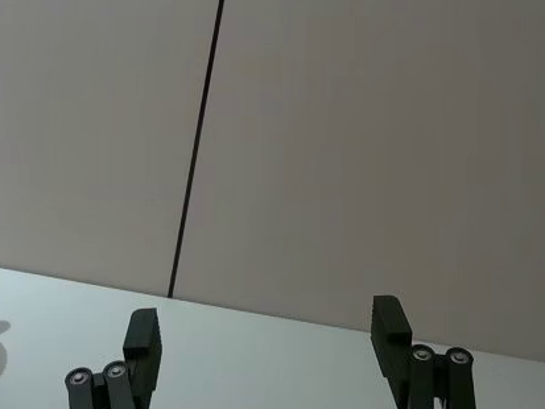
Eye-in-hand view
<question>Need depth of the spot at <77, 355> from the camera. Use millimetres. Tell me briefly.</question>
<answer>The spot at <77, 355> has a depth from the camera of 395 millimetres.</answer>
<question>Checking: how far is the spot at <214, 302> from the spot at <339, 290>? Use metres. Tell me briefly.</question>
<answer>Between the spot at <214, 302> and the spot at <339, 290>, the distance is 0.124 metres.</answer>
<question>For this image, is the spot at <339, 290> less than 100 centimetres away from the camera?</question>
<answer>yes</answer>
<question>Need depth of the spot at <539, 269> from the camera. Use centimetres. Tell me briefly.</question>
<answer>From the viewpoint of this photo, the spot at <539, 269> is 51.2 centimetres away.</answer>
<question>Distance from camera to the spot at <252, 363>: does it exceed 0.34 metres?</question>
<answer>yes</answer>
